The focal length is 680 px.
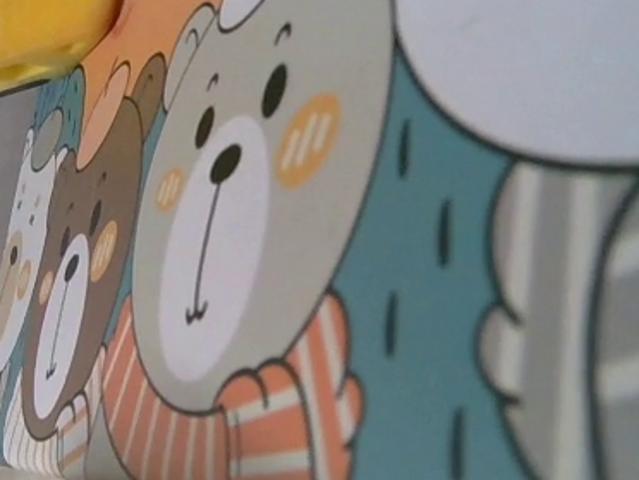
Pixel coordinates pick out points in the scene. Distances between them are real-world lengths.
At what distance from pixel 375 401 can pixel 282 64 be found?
0.116 feet

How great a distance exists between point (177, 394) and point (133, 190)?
0.109 ft

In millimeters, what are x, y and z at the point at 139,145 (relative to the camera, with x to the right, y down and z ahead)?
(-24, -13, 91)

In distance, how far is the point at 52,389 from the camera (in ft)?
0.321

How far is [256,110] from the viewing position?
0.222 feet

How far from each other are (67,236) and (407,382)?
0.264ft

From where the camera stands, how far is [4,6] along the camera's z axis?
11.1 centimetres

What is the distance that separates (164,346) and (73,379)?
0.029 meters

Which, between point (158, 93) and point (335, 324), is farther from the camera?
point (158, 93)

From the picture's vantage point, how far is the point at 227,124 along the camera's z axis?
0.072 meters

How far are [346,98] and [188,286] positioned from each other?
0.087 ft

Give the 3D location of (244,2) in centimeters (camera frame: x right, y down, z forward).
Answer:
(-0.8, -2.6, 7.5)

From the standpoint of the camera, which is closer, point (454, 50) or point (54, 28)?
point (454, 50)

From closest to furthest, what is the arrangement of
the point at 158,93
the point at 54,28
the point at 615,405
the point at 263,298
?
the point at 615,405 → the point at 263,298 → the point at 158,93 → the point at 54,28

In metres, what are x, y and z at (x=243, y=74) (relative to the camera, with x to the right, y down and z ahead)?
(-0.008, -0.017, 0.072)

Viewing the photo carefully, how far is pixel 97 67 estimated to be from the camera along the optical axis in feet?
0.381

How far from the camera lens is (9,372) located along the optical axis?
0.119 metres

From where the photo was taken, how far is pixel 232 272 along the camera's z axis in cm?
6.3

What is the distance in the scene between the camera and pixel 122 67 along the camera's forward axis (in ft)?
0.342

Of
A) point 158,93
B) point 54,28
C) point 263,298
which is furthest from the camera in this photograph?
point 54,28

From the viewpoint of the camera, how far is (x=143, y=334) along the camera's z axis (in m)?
0.076

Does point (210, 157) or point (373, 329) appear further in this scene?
point (210, 157)

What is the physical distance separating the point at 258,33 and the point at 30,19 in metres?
0.060
